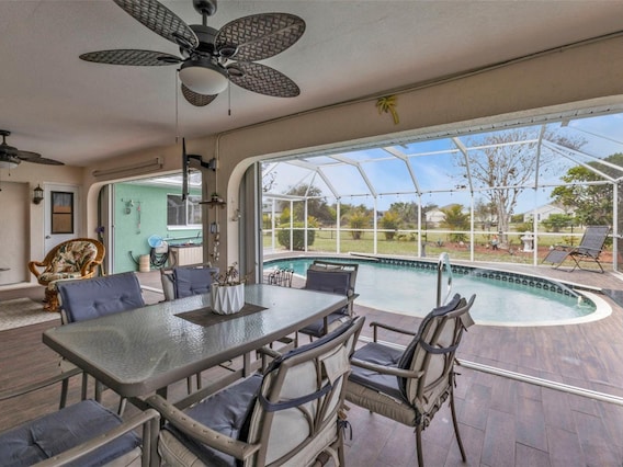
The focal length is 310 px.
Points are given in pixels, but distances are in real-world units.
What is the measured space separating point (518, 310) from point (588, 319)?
4.91 ft

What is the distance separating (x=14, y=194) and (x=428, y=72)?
26.3 ft

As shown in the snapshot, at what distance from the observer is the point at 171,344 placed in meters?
1.47

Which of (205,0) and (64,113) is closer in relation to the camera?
(205,0)

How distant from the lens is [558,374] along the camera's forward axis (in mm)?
2744

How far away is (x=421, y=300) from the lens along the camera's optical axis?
628 centimetres

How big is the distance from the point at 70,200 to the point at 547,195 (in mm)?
10478

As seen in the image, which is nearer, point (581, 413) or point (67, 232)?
point (581, 413)

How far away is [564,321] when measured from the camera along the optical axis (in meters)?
4.05

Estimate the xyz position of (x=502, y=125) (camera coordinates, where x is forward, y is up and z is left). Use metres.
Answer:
(2.78, 0.95, -1.67)

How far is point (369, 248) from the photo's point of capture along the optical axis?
937 cm

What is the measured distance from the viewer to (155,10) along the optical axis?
120 centimetres

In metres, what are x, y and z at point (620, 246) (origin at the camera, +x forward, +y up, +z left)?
(5.58, -0.22, -5.33)

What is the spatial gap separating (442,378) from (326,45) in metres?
2.23

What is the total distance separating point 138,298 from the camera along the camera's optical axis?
7.63 ft

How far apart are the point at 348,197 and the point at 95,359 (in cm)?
856

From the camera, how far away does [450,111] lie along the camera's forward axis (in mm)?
2625

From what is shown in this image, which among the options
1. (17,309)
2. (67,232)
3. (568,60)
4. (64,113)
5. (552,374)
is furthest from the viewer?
(67,232)

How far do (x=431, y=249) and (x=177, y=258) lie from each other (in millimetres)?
6919

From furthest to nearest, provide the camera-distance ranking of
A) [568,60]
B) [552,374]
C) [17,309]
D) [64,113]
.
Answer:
1. [17,309]
2. [64,113]
3. [552,374]
4. [568,60]

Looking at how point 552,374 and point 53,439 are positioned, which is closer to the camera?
point 53,439

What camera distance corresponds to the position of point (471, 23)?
1.96m

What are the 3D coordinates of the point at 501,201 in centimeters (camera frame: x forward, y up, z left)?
(736, 75, -440)
